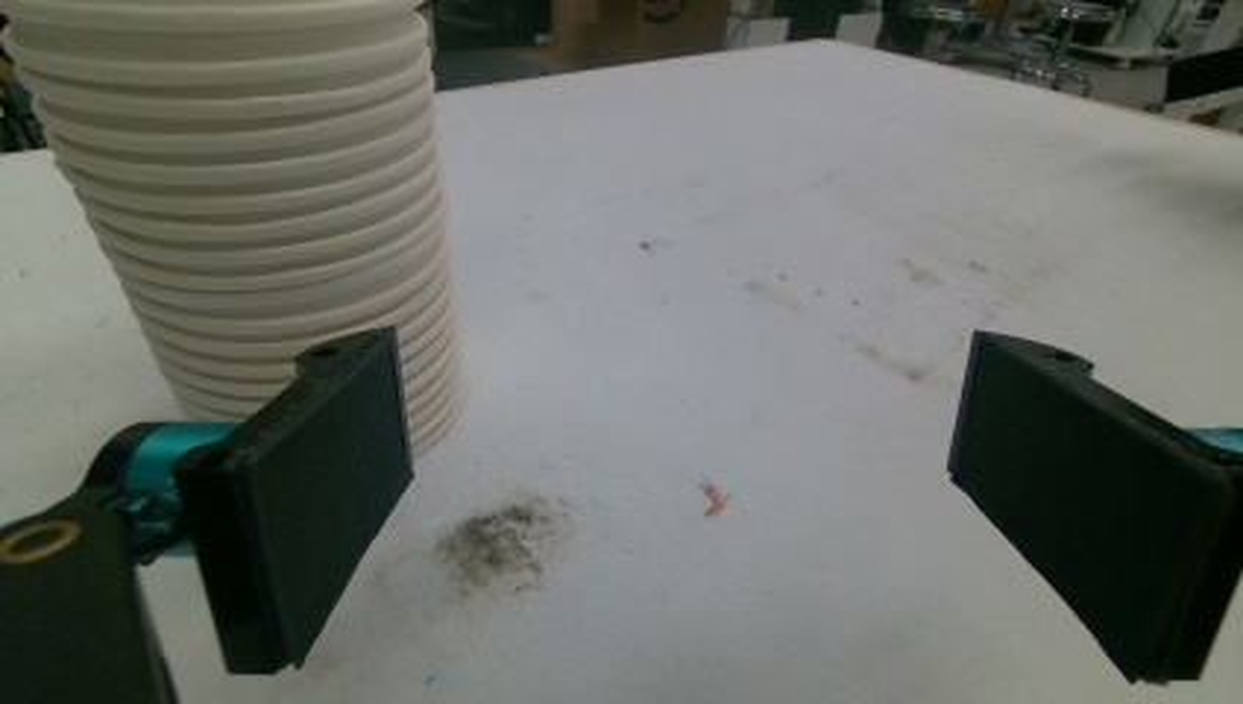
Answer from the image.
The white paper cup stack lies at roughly 11.2 cm from the camera.
